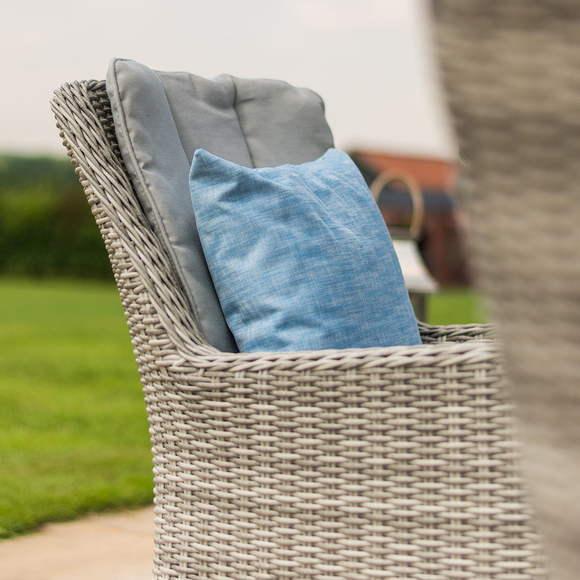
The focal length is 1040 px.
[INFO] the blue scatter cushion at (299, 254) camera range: 1.55 metres.
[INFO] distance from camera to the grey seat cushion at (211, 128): 1.83 metres.
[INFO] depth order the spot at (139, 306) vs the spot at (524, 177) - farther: The spot at (139, 306).
